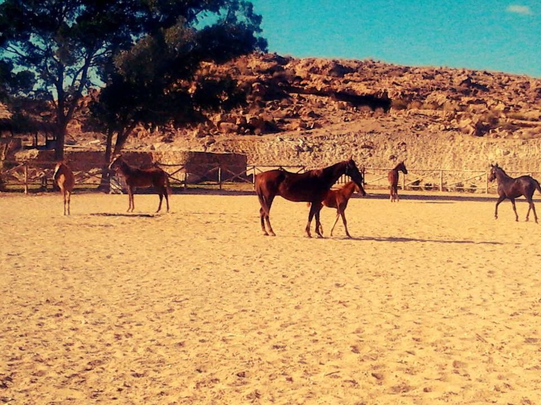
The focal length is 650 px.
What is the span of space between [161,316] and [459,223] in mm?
13160

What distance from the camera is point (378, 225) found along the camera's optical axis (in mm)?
18297

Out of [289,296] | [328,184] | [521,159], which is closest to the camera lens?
[289,296]

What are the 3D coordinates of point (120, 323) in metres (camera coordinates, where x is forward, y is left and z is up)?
(7.54, 1.75, -1.42)

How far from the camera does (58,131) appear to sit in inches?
1410

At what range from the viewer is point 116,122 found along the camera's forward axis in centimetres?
3459

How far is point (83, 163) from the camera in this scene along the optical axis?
123 feet

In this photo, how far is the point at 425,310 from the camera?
27.0 feet

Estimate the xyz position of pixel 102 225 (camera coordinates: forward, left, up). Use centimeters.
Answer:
(1709, 444, -60)

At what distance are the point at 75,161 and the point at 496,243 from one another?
28.1 metres

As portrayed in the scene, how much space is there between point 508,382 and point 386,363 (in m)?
1.09

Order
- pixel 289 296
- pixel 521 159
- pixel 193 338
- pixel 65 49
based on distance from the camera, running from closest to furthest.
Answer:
pixel 193 338, pixel 289 296, pixel 65 49, pixel 521 159

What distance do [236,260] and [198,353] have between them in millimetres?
5584

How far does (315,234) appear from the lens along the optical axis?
15844 millimetres

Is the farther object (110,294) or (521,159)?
(521,159)

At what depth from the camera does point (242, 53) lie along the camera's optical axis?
36.1 meters

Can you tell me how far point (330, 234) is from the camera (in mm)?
15766

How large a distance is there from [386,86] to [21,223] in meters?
65.2

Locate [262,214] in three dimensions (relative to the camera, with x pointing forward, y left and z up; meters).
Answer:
(15.81, 0.19, -0.30)

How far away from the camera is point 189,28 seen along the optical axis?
33.8 m

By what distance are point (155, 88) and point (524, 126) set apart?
1534 inches

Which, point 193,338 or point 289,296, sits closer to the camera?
point 193,338
